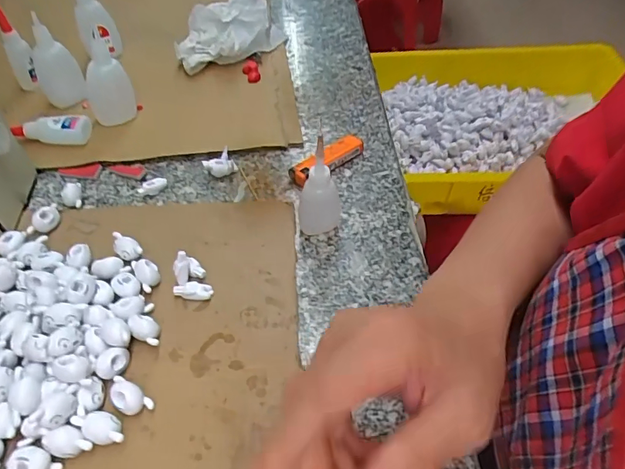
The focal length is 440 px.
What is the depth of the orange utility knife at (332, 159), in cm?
42.9
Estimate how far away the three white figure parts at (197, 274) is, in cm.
33.7
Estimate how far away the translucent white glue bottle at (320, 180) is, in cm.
35.2
